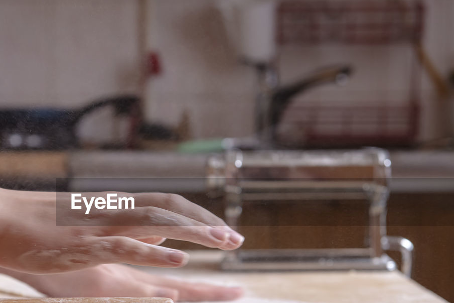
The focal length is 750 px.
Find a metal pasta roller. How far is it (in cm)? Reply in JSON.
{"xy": [306, 186], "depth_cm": 76.9}
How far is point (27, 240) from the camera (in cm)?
59.9
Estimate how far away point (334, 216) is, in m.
0.71
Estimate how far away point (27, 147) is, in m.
0.66
